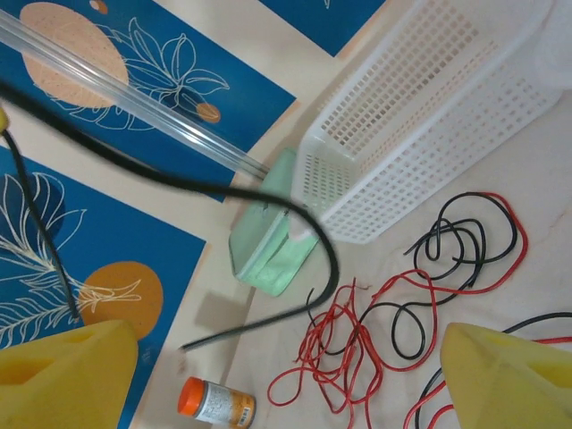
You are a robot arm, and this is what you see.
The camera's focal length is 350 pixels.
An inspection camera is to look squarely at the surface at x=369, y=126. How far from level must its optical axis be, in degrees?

16

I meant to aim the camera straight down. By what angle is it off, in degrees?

71

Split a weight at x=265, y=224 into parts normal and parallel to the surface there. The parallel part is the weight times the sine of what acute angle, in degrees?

2

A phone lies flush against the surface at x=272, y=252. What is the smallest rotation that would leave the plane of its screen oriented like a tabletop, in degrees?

89

